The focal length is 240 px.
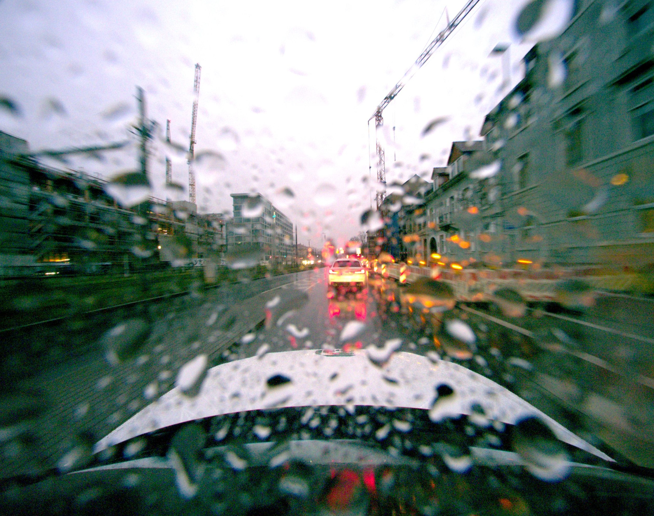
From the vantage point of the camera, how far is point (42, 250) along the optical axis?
3469 cm

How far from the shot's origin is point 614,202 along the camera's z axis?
32.3ft

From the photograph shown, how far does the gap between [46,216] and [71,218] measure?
3.47 metres

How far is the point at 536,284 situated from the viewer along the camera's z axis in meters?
1.83

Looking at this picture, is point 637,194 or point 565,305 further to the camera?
point 637,194

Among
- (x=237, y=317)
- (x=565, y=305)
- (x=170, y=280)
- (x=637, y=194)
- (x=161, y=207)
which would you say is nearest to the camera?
(x=565, y=305)

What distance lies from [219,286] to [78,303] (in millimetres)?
5350

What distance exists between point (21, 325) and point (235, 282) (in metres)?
9.21

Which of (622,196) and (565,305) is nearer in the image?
(565,305)

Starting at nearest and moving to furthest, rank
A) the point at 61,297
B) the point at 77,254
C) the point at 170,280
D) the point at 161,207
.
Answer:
the point at 61,297
the point at 170,280
the point at 77,254
the point at 161,207

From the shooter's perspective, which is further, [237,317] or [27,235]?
[27,235]

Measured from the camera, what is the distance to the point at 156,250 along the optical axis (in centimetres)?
5909

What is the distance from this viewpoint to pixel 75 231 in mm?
45724

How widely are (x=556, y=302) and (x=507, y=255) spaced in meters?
17.8

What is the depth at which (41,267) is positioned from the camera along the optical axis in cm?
3341

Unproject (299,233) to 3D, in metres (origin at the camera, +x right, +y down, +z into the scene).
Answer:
(-4.42, -3.16, 33.69)

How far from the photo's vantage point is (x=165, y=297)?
9.25 metres

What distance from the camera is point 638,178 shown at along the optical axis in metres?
9.03

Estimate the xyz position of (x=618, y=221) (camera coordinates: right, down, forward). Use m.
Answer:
(11.42, -1.39, 9.74)

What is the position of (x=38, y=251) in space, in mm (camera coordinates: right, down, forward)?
(-43483, -755, 36302)

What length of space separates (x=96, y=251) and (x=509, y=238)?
2370 inches

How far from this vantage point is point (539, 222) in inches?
546

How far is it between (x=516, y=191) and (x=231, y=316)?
58.2 ft
